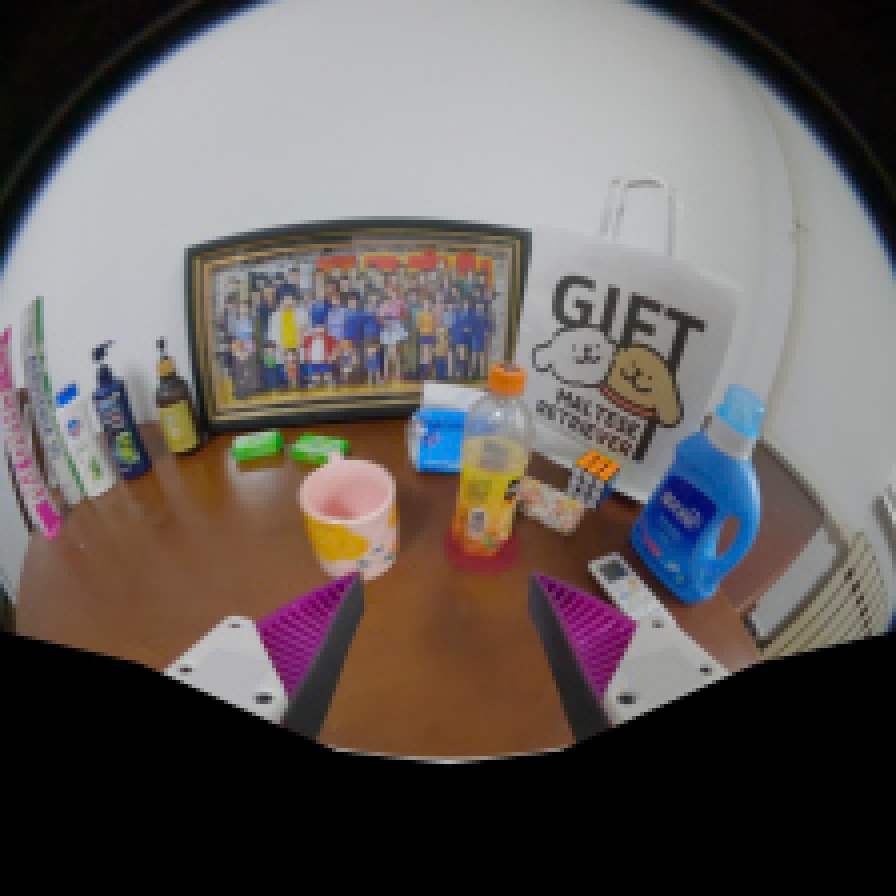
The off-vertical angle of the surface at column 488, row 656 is 90 degrees.
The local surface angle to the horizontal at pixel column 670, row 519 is 86 degrees.
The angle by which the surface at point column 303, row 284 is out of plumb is 11 degrees.
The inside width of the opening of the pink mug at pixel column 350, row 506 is 8.6 centimetres.
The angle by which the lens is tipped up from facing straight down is 56 degrees.
